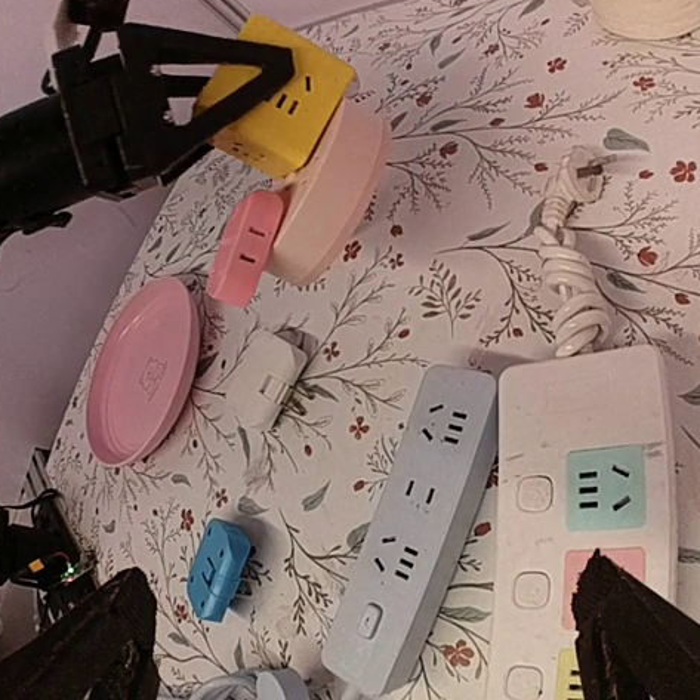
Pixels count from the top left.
After rotating the image 360 degrees, does the grey-blue power strip at (416, 523) appear to the left of the pink plug?
A) no
B) yes
A) no
Tearing strips off a print of this image starting at its top, which of the white power strip at (586, 508) or the pink round socket block at (327, 197) is torn away first?
A) the white power strip
B) the pink round socket block
B) the pink round socket block
Is it untrue that the yellow cube at (276, 93) is not left of the white power strip at (586, 508)?
A) no
B) yes
B) yes
Shove the pink plug toward the white power strip at (586, 508): does it go left or right in this picture?
A) left
B) right
B) right
If a spotlight sweeping sideways lit the yellow cube at (276, 93) first and then the grey-blue power strip at (416, 523), which way was it moving, left or right?
A) right
B) left
A) right
